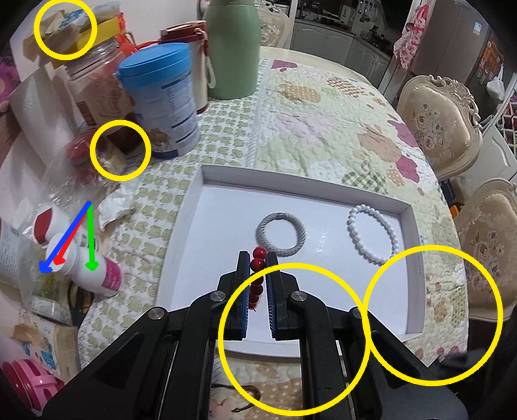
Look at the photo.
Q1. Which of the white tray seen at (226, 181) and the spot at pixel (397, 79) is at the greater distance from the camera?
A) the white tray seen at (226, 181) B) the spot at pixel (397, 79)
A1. B

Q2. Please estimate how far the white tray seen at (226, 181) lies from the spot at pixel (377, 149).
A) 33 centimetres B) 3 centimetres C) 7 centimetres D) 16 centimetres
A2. A

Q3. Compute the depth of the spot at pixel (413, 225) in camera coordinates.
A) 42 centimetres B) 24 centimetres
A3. B

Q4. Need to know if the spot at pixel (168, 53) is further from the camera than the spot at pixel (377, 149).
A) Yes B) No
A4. B

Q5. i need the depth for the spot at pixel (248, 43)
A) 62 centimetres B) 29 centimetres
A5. B

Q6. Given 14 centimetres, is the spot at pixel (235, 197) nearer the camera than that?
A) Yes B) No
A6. B

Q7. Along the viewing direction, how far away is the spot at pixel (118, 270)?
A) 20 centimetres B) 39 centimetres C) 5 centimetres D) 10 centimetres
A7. A

